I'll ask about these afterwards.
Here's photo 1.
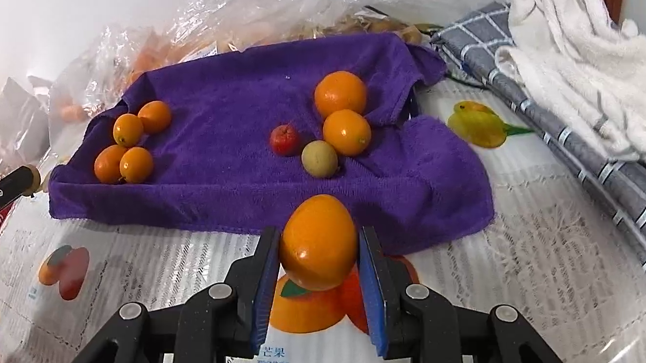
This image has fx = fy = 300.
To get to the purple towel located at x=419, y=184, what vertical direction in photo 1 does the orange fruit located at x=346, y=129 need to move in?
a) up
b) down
b) down
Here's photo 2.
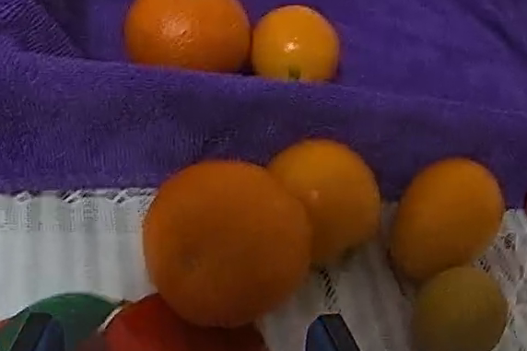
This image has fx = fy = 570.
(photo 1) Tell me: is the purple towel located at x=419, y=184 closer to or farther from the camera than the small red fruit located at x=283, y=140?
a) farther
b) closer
b) closer
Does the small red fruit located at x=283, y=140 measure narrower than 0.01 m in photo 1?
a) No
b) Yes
a) No
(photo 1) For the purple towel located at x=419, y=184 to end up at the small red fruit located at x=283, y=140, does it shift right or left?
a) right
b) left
b) left
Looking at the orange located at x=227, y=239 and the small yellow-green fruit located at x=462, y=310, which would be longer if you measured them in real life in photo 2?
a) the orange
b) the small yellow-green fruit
a) the orange
